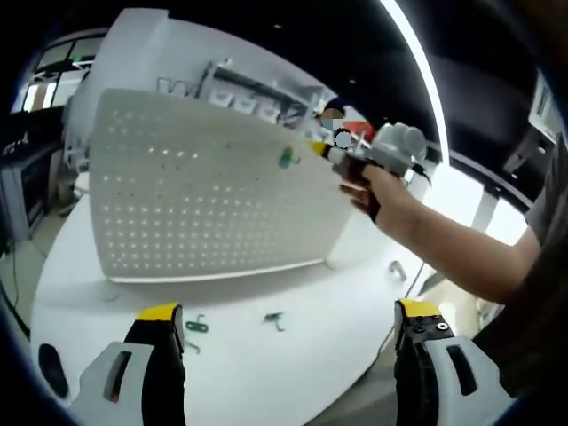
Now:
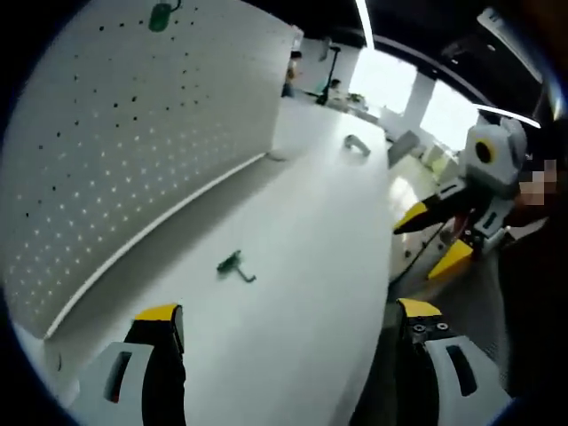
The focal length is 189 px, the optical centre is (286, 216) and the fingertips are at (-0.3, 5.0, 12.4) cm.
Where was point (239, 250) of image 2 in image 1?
[282, 312]
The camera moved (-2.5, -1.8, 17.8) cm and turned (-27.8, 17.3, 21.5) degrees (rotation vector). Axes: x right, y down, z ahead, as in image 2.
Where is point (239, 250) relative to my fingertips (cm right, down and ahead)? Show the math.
In image 1: (282, 312)
Lens distortion: too large to triangulate
Depth by eye: about 24.7 cm
Right of the camera: about -6.4 cm
Down from the camera: about 4.6 cm
From the fingertips = (right, down, depth) - fingertips = (-6.4, 4.6, 24.7) - (-0.3, 5.0, 12.4) = (-6.1, -0.4, 12.3) cm
If I closed now, would that point be between the fingertips? no
